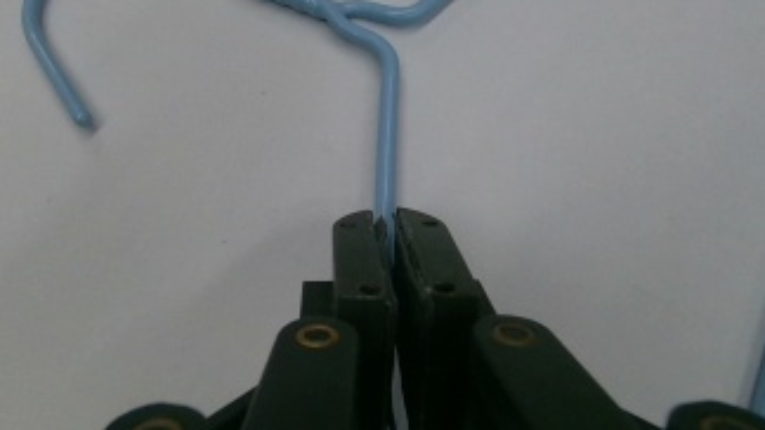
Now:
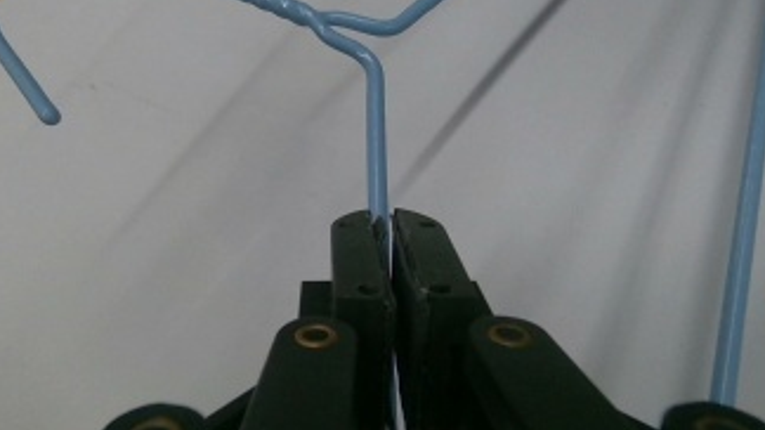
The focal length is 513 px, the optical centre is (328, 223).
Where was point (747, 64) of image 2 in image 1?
out of view
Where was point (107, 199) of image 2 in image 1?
out of view
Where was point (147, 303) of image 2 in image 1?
[66, 310]
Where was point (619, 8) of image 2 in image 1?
out of view
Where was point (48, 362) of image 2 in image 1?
out of view
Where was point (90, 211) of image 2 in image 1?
out of view
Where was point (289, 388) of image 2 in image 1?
on the gripper
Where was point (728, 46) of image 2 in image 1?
out of view
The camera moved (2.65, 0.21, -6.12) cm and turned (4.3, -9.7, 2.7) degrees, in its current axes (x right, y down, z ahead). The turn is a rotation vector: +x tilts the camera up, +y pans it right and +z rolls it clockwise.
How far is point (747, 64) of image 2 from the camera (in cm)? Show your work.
Match in image 1: out of view, so can't triangulate
Depth by eye: about 15.6 cm
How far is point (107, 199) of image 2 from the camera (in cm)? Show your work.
Match in image 1: out of view, so can't triangulate
Depth by eye: about 20.1 cm
